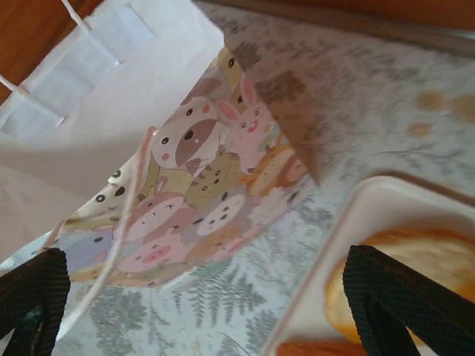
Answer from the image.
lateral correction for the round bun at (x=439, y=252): right
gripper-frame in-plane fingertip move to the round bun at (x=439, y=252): 195 mm right, 126 mm down
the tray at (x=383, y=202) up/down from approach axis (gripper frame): 137 mm down
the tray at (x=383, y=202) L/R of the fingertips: right
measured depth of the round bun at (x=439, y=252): 274 mm
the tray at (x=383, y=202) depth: 355 mm
